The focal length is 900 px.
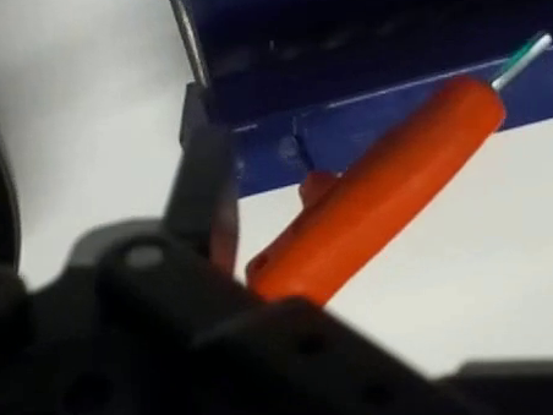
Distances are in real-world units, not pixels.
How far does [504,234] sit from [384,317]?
0.225 feet

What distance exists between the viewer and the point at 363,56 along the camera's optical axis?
0.319 meters

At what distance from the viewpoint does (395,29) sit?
33.2 cm

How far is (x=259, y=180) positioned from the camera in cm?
31.2

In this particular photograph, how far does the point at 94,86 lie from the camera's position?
34.7 cm

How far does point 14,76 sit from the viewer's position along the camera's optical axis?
13.63 inches

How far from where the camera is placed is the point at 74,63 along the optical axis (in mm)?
344

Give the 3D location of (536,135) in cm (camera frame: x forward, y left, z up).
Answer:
(38.5, -11.4, 3.2)

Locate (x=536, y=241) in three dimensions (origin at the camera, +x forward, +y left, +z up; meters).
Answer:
(0.407, -0.120, -0.016)

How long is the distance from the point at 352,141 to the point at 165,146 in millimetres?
86

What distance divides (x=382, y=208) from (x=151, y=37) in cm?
13.5

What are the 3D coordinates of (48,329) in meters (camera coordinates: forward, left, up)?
(0.108, 0.026, -0.014)

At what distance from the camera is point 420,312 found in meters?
0.425

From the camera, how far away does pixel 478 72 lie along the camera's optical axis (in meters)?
0.292

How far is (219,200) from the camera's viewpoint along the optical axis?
0.429 feet

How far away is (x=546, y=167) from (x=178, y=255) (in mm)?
310
